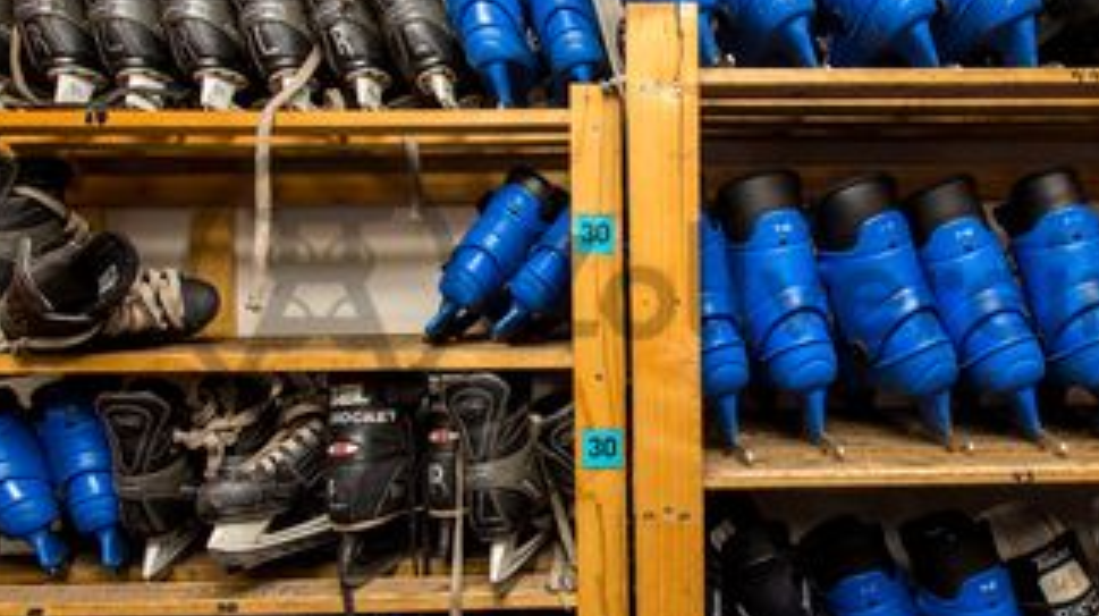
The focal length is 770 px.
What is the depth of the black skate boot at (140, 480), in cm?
108.5
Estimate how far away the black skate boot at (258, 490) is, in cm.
106.3
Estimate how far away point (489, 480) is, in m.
1.080
